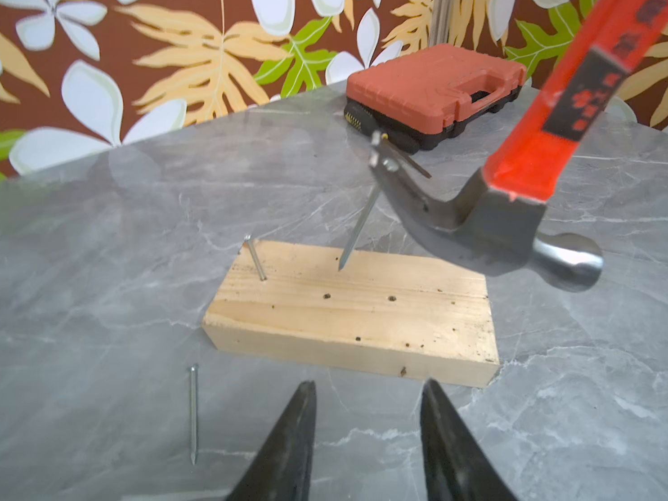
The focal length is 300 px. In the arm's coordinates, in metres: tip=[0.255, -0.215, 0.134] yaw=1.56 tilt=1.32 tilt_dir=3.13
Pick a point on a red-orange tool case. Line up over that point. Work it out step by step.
Red-orange tool case: pixel (423, 93)
Where the gripper would land: (366, 492)
Offset right in the image: about 0.086 m
Offset up in the image: about 0.415 m
Image right, in the arm's axes = (cos(yaw), sin(yaw)) = (cos(1.56), sin(1.56)) = (0.011, 1.000)
Image up, in the arm's axes = (-sin(yaw), cos(yaw)) = (-1.000, 0.011)
Move = offset right * image right + offset up * image up = 0.086 * (0.011, 1.000) + 0.415 * (-1.000, 0.011) = (-0.414, 0.091) m
Target = tip + move = (0.255, -0.215) + (-0.414, 0.091) = (-0.159, -0.124) m
Length of the move = sqrt((-0.414)^2 + 0.091^2) = 0.424 m
Already lined up (within 0.02 m)? 0.424 >= 0.02, so no
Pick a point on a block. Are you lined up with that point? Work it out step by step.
Block: pixel (396, 316)
Where the gripper would land: (366, 492)
Offset right in the image: about 0.022 m
Offset up in the image: about 0.084 m
Image right, in the arm's axes = (cos(yaw), sin(yaw)) = (cos(1.56), sin(1.56)) = (0.011, 1.000)
Image up, in the arm's axes = (-sin(yaw), cos(yaw)) = (-1.000, 0.011)
Move = offset right * image right + offset up * image up = 0.022 * (0.011, 1.000) + 0.084 * (-1.000, 0.011) = (-0.084, 0.023) m
Target = tip + move = (0.255, -0.215) + (-0.084, 0.023) = (0.171, -0.192) m
Length of the move = sqrt((-0.084)^2 + 0.023^2) = 0.087 m
Lined up (within 0.02 m)? 0.087 >= 0.02, so no
